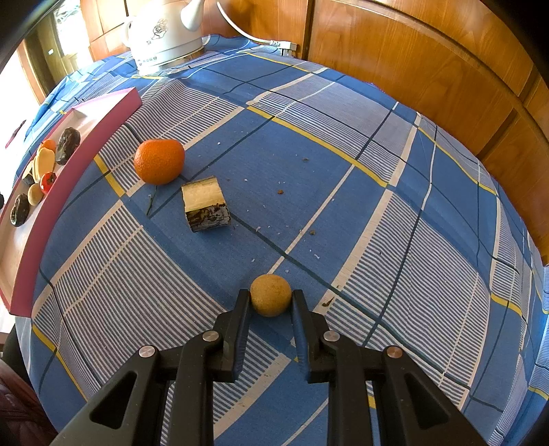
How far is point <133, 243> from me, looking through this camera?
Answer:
Its depth is about 132 millimetres.
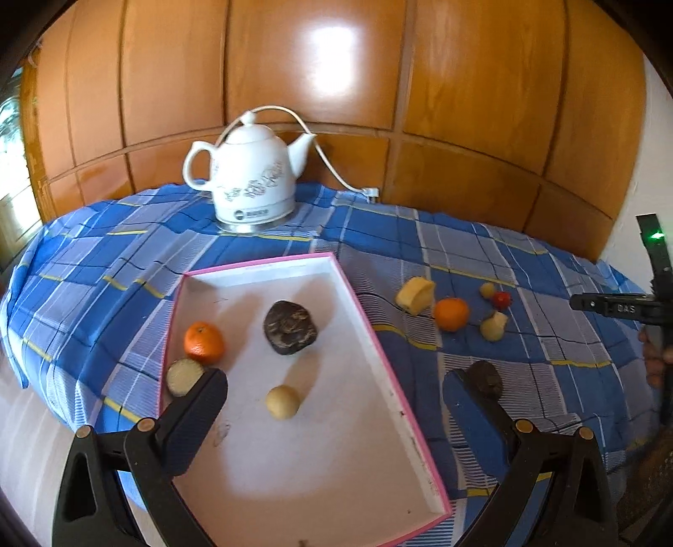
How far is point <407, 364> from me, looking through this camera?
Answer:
Its depth is about 222 millimetres.
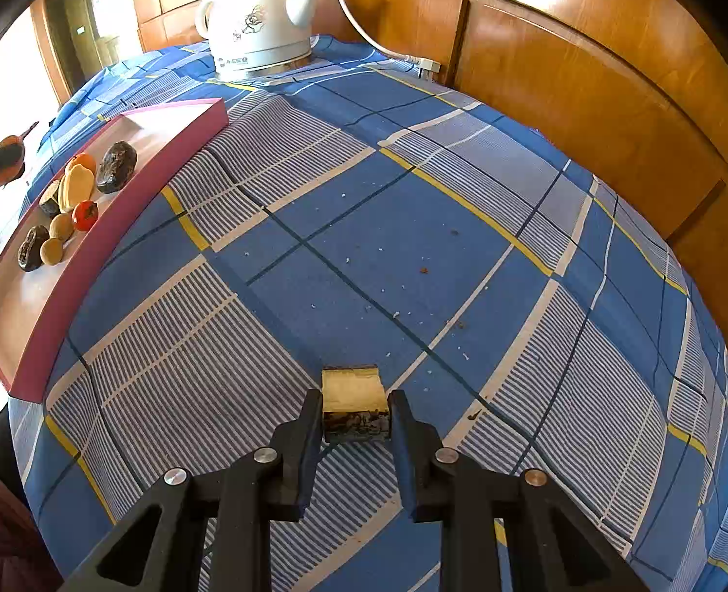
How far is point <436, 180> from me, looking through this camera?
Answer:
Its depth is about 216 millimetres.
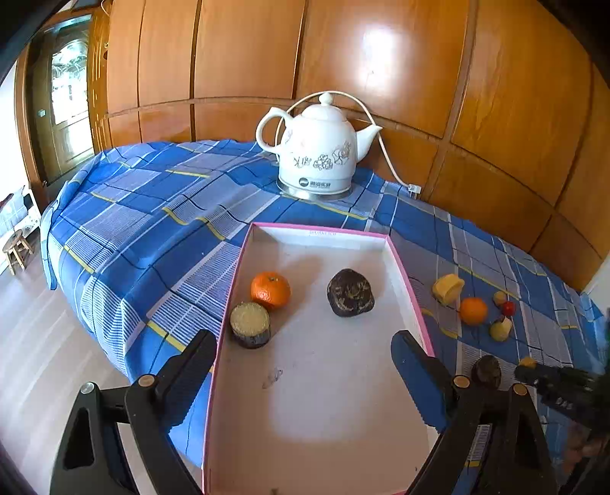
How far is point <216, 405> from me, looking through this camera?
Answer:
Its depth is about 147 millimetres.
